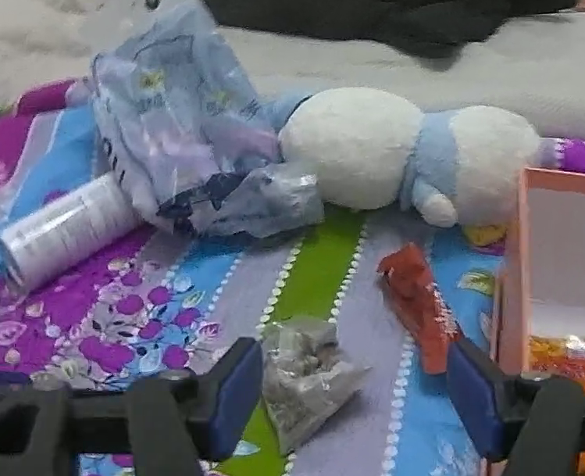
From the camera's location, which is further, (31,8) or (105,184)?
(31,8)

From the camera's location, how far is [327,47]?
762 millimetres

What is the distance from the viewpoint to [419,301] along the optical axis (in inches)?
15.51

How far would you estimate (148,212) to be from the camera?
473 millimetres

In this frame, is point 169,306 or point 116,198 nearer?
point 169,306

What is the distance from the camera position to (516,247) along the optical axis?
0.324 m

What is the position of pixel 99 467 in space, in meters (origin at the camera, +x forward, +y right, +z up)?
(0.331, -0.123, -0.144)

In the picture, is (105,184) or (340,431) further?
(105,184)

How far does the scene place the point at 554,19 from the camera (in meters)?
0.839

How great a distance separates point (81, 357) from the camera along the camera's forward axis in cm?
40.7

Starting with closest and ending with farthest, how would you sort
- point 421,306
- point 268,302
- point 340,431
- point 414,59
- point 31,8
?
point 340,431
point 421,306
point 268,302
point 414,59
point 31,8

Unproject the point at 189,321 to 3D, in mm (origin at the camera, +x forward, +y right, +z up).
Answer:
(440, -80, -64)

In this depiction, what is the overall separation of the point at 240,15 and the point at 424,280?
1.857 ft

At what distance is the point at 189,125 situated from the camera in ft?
1.830

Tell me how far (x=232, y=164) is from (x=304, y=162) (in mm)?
99

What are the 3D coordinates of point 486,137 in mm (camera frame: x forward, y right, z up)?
(450, 157, 82)

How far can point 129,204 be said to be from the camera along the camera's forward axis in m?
0.519

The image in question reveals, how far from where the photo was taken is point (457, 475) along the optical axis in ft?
1.041

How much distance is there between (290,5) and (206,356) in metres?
0.552

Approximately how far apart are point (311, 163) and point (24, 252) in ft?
0.837

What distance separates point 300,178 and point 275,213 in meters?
0.035

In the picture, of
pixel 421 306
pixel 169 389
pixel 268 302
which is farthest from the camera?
pixel 268 302

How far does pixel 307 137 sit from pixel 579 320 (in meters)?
0.269
